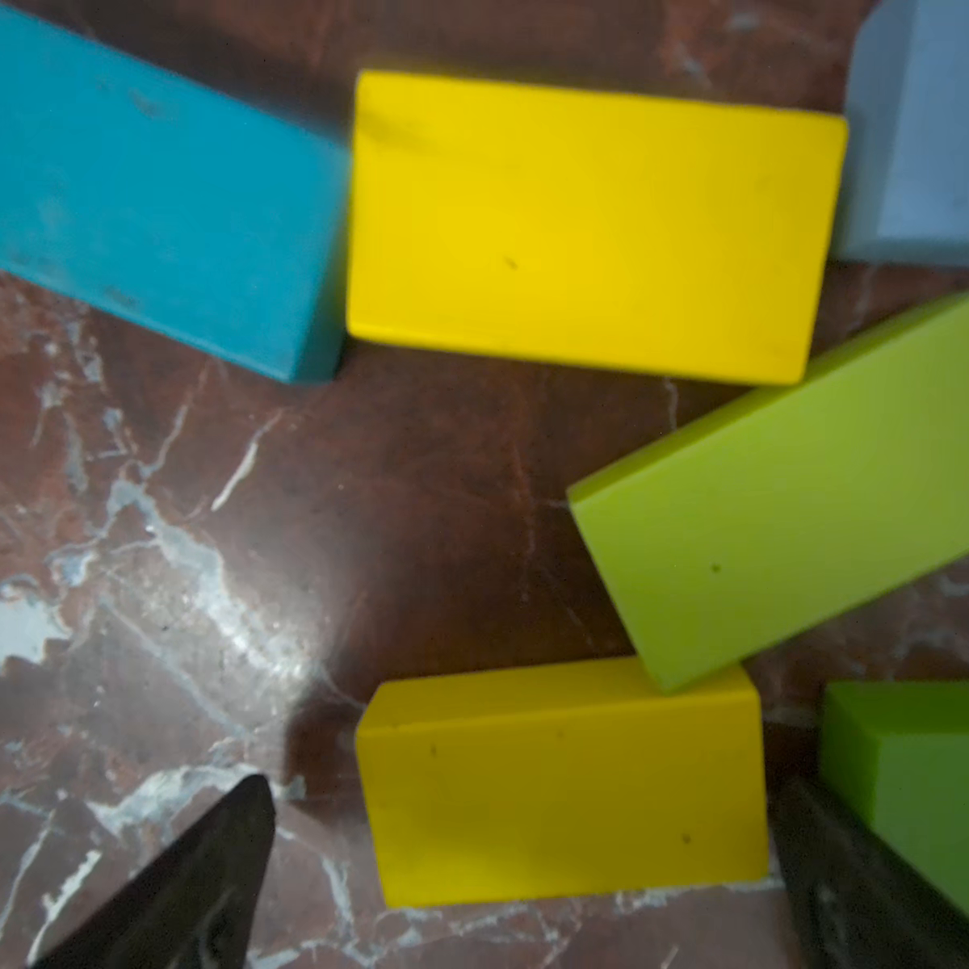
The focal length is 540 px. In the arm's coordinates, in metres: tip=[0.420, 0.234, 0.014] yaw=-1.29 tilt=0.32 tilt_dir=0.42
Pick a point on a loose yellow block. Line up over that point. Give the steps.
Loose yellow block: pixel (564, 838)
Going straight down, the gripper lands at: (526, 797)
Gap right in the picture ≈ 0.006 m
Gap up in the picture ≈ 0.001 m
Picture right, in the arm's axes = (cos(yaw), sin(yaw)) = (cos(-1.29), sin(-1.29)) = (0.277, -0.961)
Picture up, in the arm's axes = (-sin(yaw), cos(yaw)) = (0.961, 0.277)
Move = gap right × picture right + gap up × picture up = 0.006 × (0.277, -0.961) + 0.001 × (0.961, 0.277) = (0.003, -0.005) m
Target = tip + move = (0.420, 0.234) + (0.003, -0.005) = (0.423, 0.229) m
Distance to move = √(0.003² + (-0.005)²) = 0.006 m
Already lined up (within 0.02 m)? 0.006 < 0.02, so yes
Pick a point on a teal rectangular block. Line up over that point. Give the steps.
Teal rectangular block: pixel (102, 184)
Going straight down, the gripper lands at: (526, 797)
Gap right in the picture ≈ -0.055 m
Gap up in the picture ≈ 0.090 m
Picture right, in the arm's axes = (cos(yaw), sin(yaw)) = (cos(-1.29), sin(-1.29)) = (0.277, -0.961)
Picture up, in the arm's axes = (-sin(yaw), cos(yaw)) = (0.961, 0.277)
Move = gap right × picture right + gap up × picture up = -0.055 × (0.277, -0.961) + 0.090 × (0.961, 0.277) = (0.071, 0.078) m
Target = tip + move = (0.420, 0.234) + (0.071, 0.078) = (0.491, 0.312) m
Distance to move = √(0.071² + 0.078²) = 0.105 m
Already lined up (within 0.02 m)? 0.105 ≥ 0.02, so no
